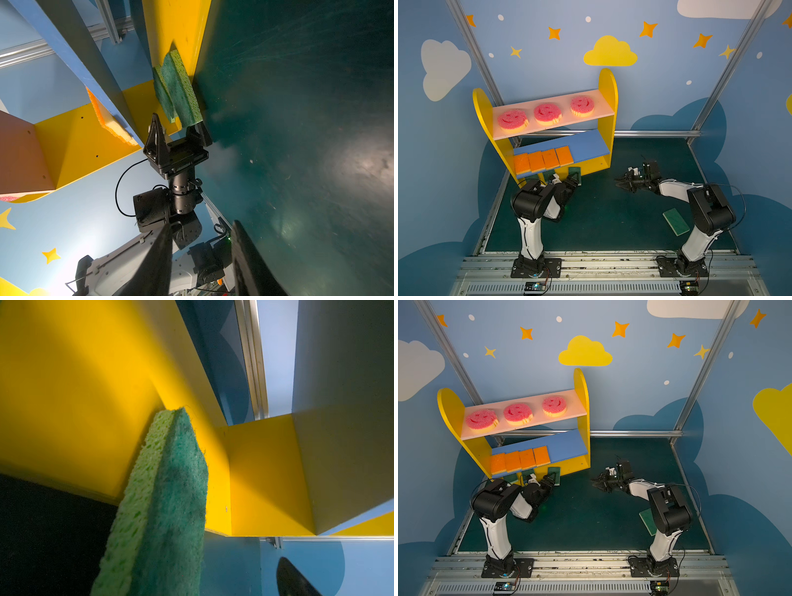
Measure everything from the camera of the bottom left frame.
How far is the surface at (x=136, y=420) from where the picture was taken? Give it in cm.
11.2 cm.
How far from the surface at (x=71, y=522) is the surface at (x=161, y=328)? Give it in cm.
14.8 cm.
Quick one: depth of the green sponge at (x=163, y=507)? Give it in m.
0.087 m.
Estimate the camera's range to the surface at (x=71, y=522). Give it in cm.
8.0 cm.
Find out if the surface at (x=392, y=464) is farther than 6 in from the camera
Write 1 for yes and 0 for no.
0
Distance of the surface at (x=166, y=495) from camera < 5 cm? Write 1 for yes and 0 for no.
0
